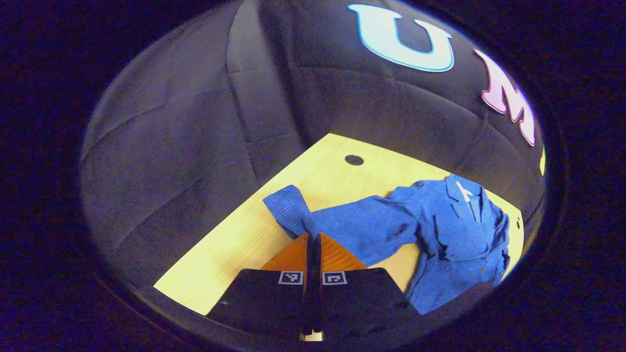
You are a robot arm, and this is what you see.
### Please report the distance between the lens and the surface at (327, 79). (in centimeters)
39.0 cm.

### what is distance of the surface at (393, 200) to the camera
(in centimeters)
25.9 cm.

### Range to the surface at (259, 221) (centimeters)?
25.8 cm.

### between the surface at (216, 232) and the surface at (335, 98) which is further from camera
The surface at (335, 98).

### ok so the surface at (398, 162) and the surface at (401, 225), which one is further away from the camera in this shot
The surface at (398, 162).

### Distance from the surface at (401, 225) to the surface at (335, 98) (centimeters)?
44.5 cm.

